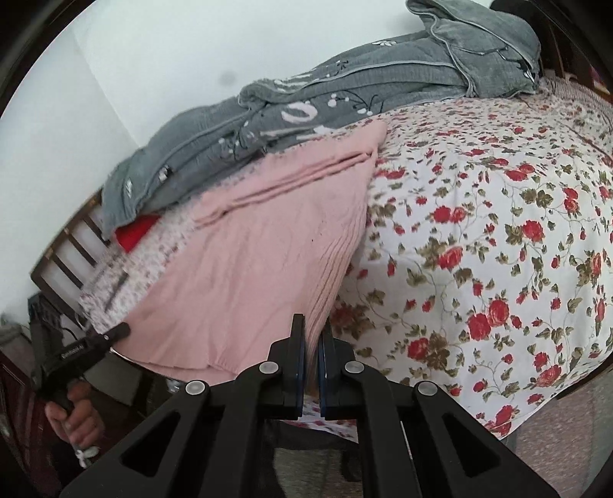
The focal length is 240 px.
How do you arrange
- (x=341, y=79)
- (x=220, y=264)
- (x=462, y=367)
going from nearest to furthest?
(x=462, y=367), (x=220, y=264), (x=341, y=79)

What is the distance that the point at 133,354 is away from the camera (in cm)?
21.4

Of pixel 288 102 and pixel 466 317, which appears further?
pixel 288 102

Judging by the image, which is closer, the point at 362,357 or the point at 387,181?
the point at 362,357

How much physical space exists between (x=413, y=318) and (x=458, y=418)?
0.393 ft

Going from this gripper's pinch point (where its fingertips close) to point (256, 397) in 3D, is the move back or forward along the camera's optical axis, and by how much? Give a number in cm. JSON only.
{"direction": "back", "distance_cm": 6.6}

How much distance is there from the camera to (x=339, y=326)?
19.1cm

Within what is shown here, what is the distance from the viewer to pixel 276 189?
357mm

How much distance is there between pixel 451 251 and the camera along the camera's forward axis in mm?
159

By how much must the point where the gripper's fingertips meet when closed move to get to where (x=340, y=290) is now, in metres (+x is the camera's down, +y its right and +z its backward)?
(-0.011, 0.023, -0.068)

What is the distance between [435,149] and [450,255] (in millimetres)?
164

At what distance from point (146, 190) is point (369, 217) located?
0.86 meters

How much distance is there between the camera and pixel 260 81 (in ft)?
1.88

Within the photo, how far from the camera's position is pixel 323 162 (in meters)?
0.33

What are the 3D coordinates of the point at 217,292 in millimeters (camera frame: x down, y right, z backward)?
(38, -114, -267)

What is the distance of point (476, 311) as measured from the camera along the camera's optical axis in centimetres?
14.1

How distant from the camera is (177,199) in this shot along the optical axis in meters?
0.81

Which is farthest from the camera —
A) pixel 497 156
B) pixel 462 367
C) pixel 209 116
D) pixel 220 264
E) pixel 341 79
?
pixel 209 116

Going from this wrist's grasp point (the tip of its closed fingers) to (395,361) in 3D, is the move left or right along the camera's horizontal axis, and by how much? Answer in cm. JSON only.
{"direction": "right", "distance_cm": 6.2}

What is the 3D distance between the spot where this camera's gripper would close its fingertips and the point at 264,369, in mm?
56

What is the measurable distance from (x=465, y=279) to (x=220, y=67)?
110.1 cm

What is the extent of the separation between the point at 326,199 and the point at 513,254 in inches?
8.39

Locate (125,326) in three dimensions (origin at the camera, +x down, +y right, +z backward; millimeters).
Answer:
(87, -245, -231)

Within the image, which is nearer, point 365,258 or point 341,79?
point 365,258

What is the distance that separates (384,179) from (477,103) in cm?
40.0

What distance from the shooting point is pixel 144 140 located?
968 mm

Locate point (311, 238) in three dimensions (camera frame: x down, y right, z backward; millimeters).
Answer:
(-22, 0, -238)
